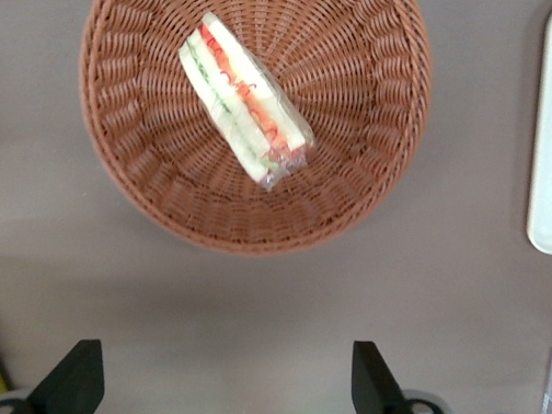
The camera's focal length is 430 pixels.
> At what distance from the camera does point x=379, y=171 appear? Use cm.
38.8
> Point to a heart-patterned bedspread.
No heart-patterned bedspread in view
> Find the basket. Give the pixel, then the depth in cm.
x=347, y=183, 41.1 cm
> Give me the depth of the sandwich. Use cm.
31.5
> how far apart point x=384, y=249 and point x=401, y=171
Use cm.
12.5
